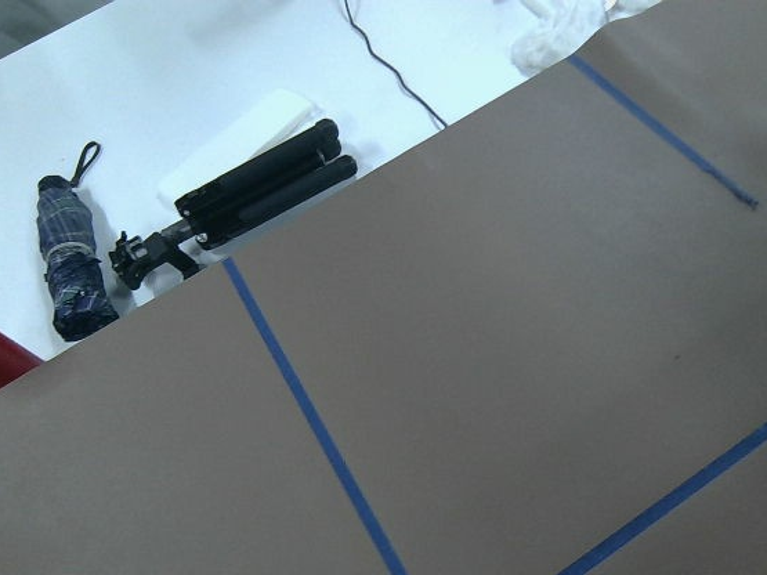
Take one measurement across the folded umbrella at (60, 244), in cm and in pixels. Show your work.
Real size: about 6.3 cm
Opposite edges: (38, 247), (96, 241)
Apparent size = sqrt((96 - 38)^2 + (247 - 241)^2) = 58 px
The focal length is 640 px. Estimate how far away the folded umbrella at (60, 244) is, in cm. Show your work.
Distance from the camera = focal length * real size / apparent size = 640 * 6.3 / 58 = 69.5 cm
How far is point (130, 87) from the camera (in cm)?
89.8
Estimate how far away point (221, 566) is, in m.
0.471
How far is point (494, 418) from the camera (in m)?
0.494
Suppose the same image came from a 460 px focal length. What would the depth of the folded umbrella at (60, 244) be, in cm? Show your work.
Distance from the camera = focal length * real size / apparent size = 460 * 6.3 / 58 = 50.0 cm
